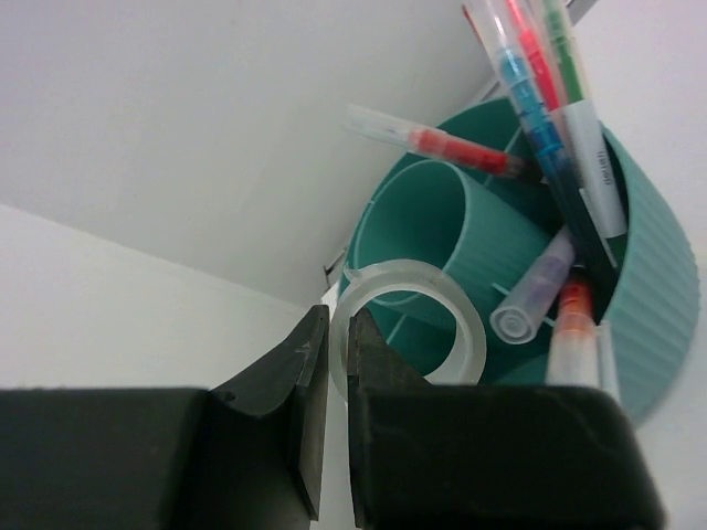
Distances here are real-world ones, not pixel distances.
[INFO] the point at column 109, row 168 distance from the point at column 579, row 84: 37 cm
[INFO] the point at column 4, row 351 distance to camera: 30 cm
[INFO] greater camera distance (the point at column 613, row 177, the point at column 75, row 284): the point at column 75, row 284
[INFO] the point at column 75, row 284 distance from the point at column 4, row 351: 8 cm
[INFO] camera range to the point at column 109, row 168: 37 cm
[INFO] the point at column 509, row 430 distance to camera: 3 cm
